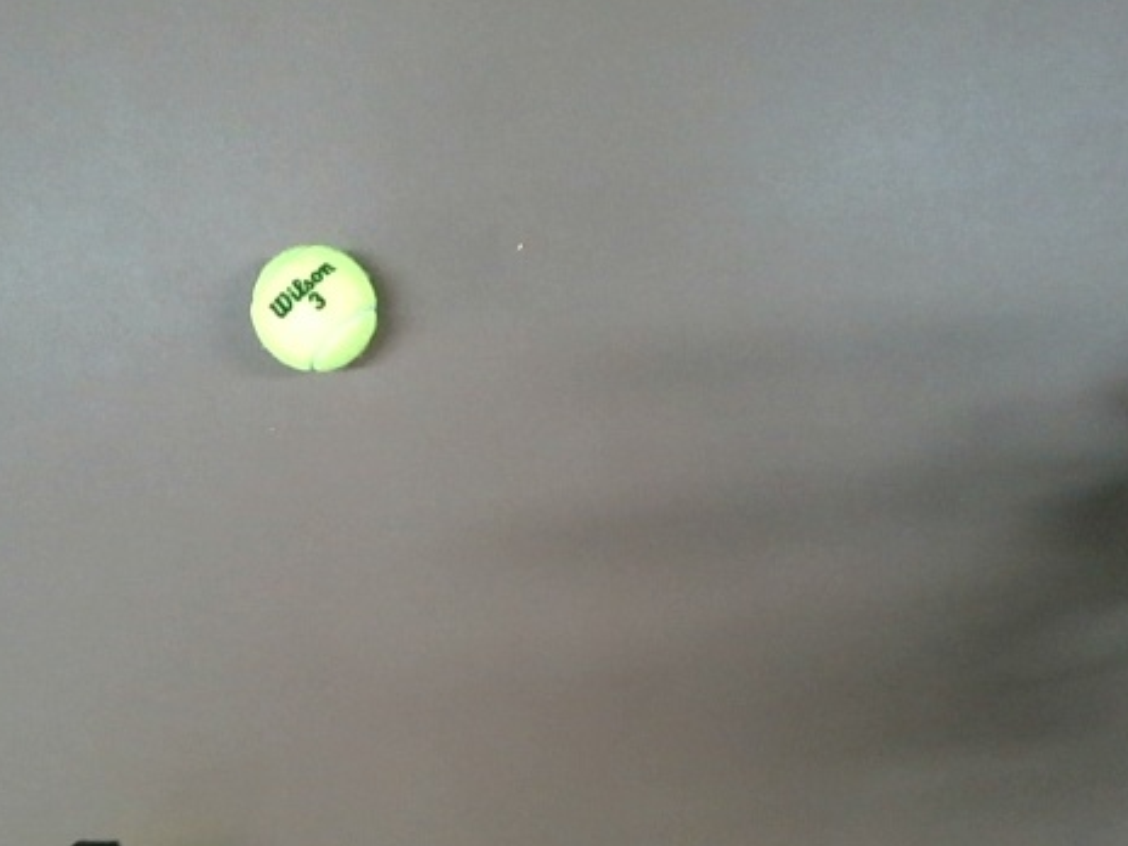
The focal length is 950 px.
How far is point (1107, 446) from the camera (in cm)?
58.9
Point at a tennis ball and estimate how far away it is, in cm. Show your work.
Location: (312, 307)
Endpoints: (251, 308), (375, 308)
Apparent size = 375 − 251 = 124 px
Real size ≈ 6.7 cm
Depth = focal length × real size ÷ apparent size = 950 × 6.7 ÷ 124 = 51.3 cm
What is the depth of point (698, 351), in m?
0.57
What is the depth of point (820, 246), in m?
0.55
